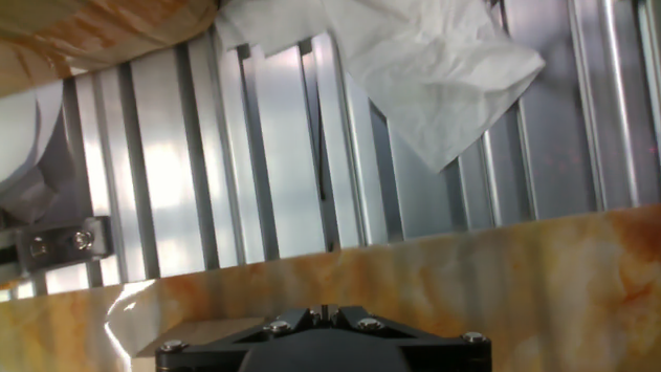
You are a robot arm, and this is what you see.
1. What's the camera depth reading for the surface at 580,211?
0.284 m
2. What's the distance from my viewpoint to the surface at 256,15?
0.297 m
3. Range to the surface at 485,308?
0.290 m
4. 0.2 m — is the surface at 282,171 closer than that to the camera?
no
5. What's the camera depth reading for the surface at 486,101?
0.285 m
